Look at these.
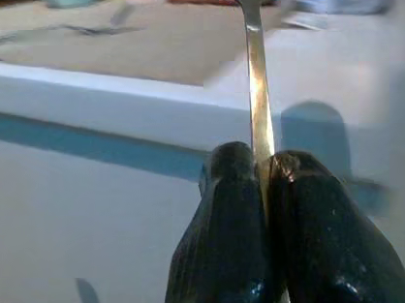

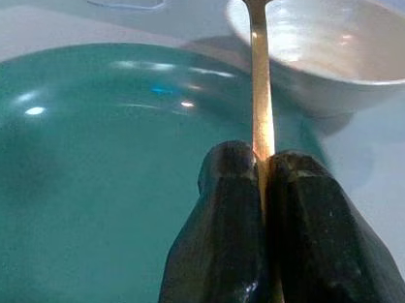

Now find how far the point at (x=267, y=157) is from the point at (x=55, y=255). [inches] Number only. 4.9
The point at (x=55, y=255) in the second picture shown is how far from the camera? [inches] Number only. 7.2
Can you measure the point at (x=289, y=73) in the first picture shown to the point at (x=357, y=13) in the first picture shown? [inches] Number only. 10.1
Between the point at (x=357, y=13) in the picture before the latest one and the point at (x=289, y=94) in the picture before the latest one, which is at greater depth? point at (x=357, y=13) in the picture before the latest one
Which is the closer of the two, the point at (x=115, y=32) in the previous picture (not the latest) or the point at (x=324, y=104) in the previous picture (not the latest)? point at (x=324, y=104) in the previous picture (not the latest)
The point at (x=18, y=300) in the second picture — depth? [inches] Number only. 6.6
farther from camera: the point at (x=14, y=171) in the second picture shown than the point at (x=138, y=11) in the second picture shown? No.
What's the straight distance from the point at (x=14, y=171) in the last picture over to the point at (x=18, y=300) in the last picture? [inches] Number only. 3.0
